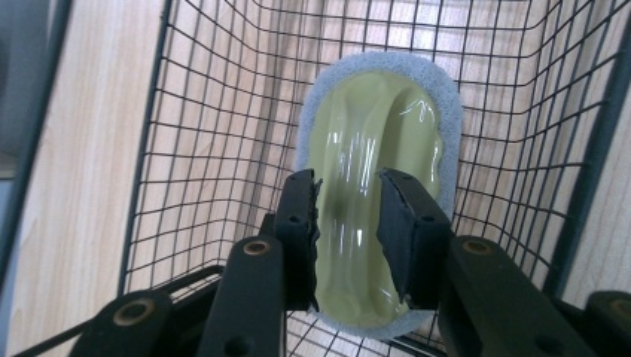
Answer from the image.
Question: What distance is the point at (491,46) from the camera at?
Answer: 15.5cm

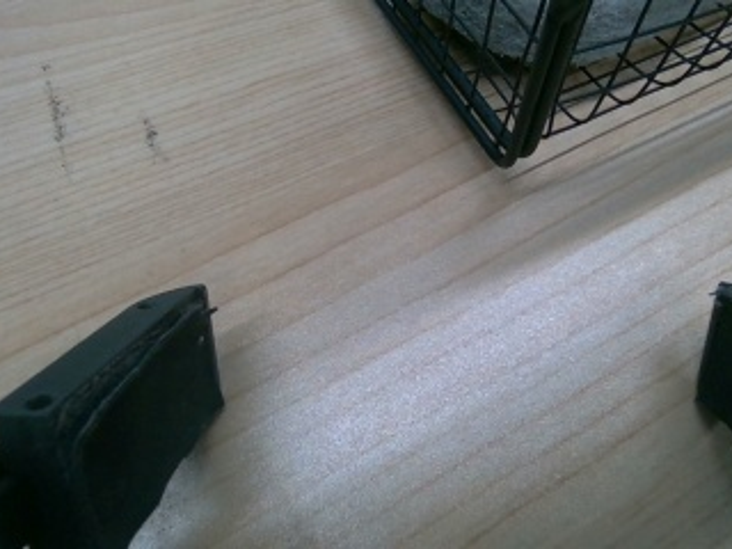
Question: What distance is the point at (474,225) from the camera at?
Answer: 11.1cm

